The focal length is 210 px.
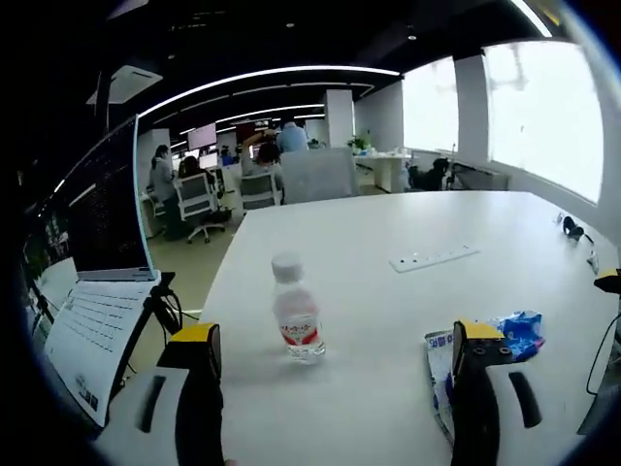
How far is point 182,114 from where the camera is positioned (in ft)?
12.009

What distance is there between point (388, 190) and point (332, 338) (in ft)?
12.210

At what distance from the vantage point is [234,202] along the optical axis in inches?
148.16

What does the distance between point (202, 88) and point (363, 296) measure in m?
4.382

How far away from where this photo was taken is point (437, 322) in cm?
30.8

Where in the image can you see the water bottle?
(297, 311)

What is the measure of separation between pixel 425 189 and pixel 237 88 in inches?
182.18

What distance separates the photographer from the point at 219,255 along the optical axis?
205.5 cm

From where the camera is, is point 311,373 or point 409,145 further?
point 409,145

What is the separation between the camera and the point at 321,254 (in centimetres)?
54.1

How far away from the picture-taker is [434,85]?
255.0 centimetres

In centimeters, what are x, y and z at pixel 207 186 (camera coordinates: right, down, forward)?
(-156.9, -66.5, 222.2)

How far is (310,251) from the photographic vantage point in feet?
1.842

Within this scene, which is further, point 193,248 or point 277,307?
point 193,248

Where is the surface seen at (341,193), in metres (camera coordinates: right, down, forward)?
(0.066, -0.273, 1.217)

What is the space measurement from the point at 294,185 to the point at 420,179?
1.902 meters

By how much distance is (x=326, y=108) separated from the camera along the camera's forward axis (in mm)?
4743
